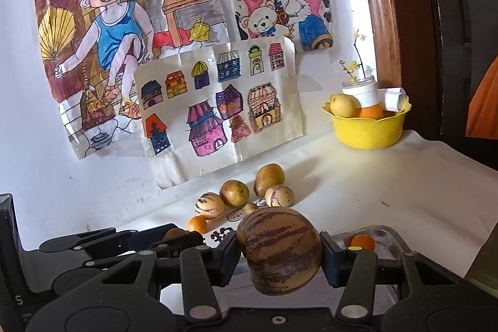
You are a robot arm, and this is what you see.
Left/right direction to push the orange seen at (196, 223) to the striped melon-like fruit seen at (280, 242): right.
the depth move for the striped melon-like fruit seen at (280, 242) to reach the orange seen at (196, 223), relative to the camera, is farther
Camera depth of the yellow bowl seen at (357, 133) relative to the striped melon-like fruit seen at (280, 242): farther.
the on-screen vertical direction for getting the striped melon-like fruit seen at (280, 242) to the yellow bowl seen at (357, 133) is up
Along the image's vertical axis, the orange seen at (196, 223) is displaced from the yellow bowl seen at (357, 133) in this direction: down.
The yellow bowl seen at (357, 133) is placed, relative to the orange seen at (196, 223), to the right in this shot.
